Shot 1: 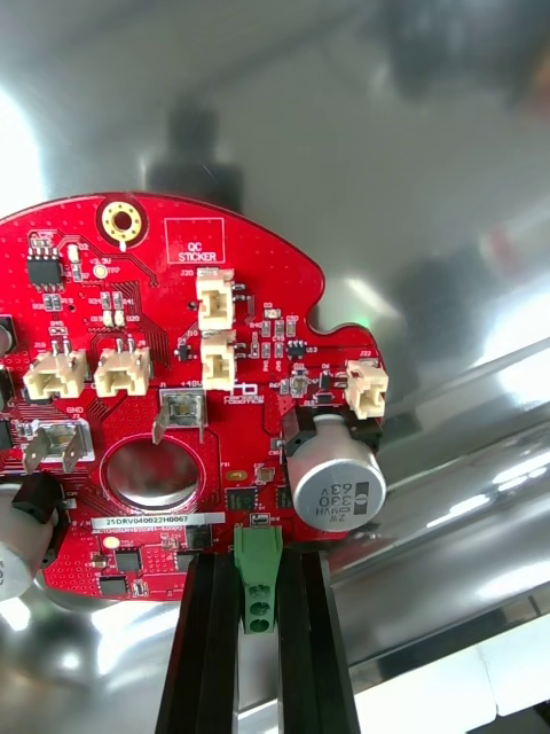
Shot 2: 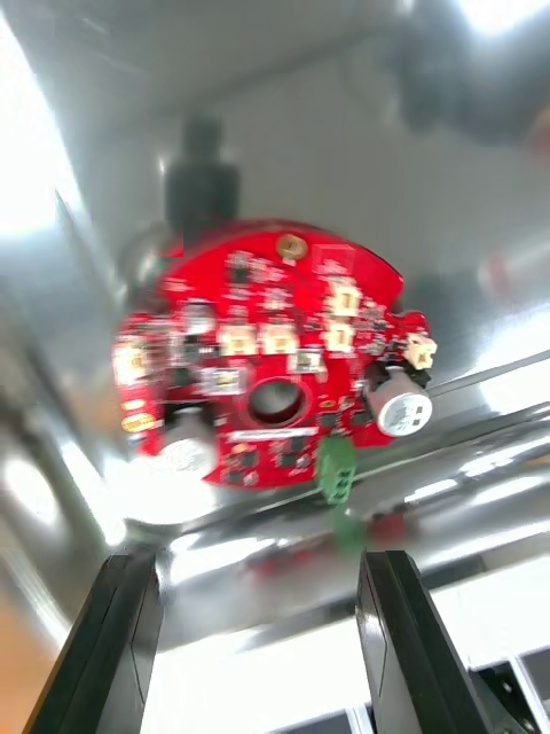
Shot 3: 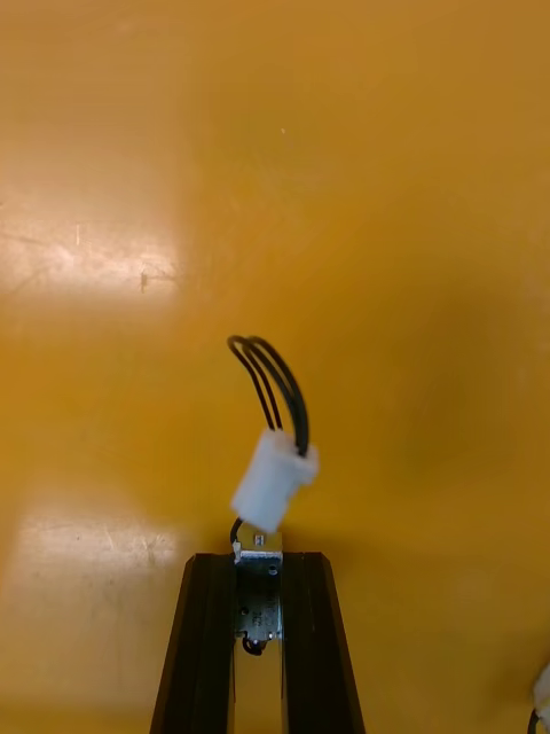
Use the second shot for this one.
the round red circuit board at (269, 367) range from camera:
13.1 centimetres
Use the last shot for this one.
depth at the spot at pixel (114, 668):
11.4 centimetres
